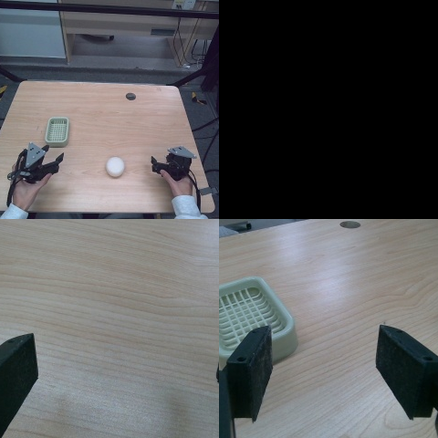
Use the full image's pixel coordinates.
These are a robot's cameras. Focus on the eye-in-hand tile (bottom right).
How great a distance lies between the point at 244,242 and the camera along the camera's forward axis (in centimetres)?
40.5

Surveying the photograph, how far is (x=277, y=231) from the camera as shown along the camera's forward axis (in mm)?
448

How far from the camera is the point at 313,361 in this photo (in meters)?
0.208

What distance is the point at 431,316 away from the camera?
0.269 metres

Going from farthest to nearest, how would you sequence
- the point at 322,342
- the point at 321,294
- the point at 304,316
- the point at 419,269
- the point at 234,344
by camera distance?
the point at 419,269 → the point at 321,294 → the point at 304,316 → the point at 322,342 → the point at 234,344

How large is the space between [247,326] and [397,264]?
27.7 centimetres

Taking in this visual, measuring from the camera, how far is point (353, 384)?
19.4 cm

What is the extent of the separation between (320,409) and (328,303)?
0.482ft

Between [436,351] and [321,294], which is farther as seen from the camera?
[321,294]

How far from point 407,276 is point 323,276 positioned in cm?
13.4

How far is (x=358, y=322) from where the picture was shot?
25.3 centimetres

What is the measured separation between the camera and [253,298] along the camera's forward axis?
0.250 m

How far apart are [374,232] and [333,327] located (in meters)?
0.313

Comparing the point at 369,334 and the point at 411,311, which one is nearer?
the point at 369,334

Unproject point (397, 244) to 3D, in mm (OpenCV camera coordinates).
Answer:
(136, -167, 412)

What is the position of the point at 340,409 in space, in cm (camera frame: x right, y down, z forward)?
(1.0, 7.1, 17.6)

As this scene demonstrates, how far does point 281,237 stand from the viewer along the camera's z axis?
0.423 metres
